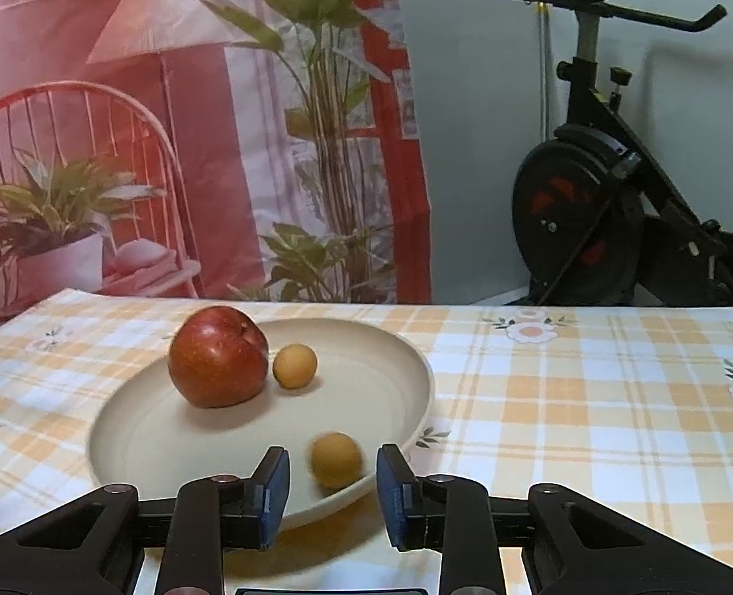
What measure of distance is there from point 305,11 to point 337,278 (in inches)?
20.37

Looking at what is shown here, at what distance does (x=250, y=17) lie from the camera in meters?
0.715

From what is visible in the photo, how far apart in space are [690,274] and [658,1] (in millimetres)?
768

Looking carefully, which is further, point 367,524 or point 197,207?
point 197,207

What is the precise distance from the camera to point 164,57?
65.2 cm

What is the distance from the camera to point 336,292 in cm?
95.2

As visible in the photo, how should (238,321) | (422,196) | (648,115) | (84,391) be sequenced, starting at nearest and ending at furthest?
(238,321), (84,391), (422,196), (648,115)

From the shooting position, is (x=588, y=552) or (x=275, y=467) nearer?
(x=588, y=552)

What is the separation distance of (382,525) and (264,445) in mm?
87

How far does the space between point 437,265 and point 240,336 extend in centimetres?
123.0

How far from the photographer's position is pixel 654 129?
3.790ft

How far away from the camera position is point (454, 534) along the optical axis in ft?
0.240

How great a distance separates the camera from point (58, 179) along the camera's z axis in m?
0.605

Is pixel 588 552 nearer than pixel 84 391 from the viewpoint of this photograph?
Yes

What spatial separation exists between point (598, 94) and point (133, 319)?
1118 millimetres

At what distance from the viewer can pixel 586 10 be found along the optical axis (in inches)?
35.69

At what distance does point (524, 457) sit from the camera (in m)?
0.225

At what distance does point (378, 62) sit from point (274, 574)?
91.6 cm

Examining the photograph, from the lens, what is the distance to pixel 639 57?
1.108 meters

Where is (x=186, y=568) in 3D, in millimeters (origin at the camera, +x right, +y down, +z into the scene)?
(-26, 39, 59)

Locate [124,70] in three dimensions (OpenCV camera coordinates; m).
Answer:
(-0.358, -0.356, 0.621)

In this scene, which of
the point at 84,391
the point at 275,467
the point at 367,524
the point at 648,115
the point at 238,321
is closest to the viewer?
the point at 275,467

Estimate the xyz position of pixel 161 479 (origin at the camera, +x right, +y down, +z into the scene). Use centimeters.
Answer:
(-10.9, 9.6, 23.2)
